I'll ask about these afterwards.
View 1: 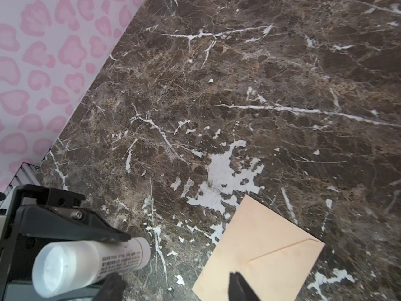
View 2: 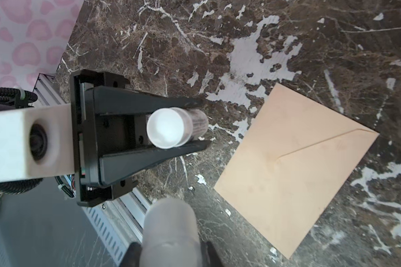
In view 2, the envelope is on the right.
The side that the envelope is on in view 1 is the right.
